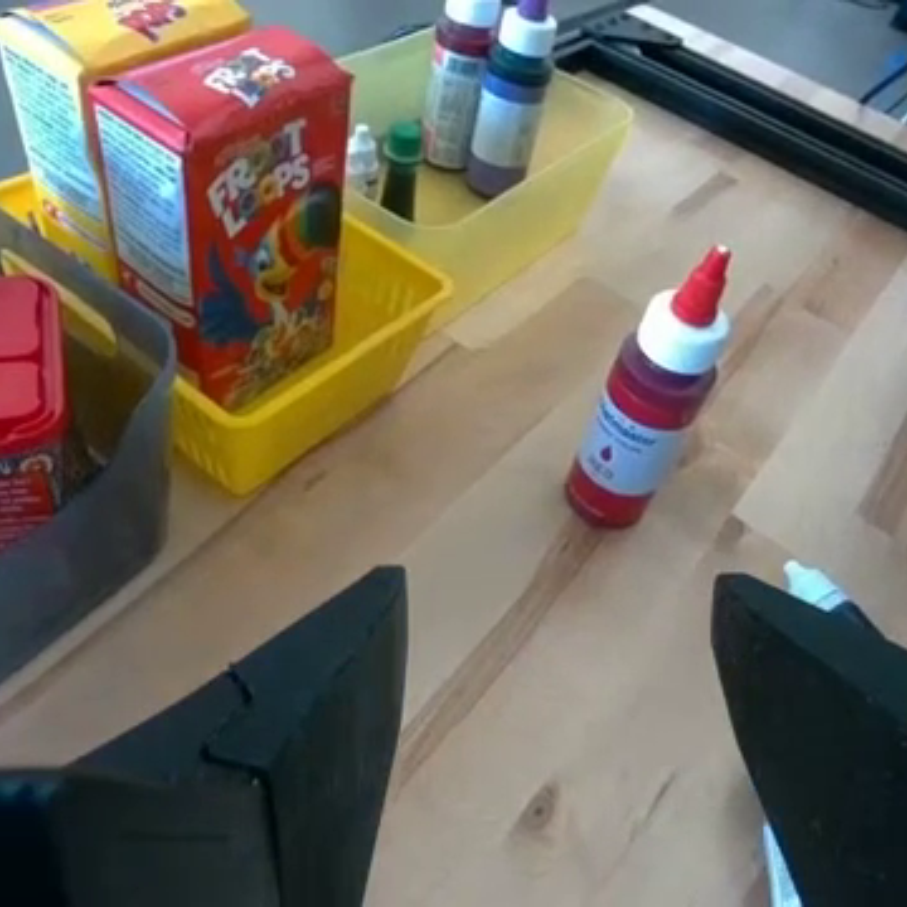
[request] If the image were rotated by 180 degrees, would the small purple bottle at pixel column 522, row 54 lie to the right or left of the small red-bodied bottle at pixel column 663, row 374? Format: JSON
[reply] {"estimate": "right"}
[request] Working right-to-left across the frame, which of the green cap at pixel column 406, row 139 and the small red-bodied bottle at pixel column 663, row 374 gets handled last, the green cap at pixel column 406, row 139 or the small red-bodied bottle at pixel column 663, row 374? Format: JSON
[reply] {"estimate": "the green cap"}
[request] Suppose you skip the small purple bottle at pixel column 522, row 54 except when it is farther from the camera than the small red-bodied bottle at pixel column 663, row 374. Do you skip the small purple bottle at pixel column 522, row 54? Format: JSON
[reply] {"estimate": "no"}
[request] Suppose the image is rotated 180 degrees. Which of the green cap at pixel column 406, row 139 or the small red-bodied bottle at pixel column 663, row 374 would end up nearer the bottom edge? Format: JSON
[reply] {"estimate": "the green cap"}
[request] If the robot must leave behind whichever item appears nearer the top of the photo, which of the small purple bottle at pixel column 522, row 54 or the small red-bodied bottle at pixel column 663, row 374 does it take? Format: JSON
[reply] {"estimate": "the small red-bodied bottle"}
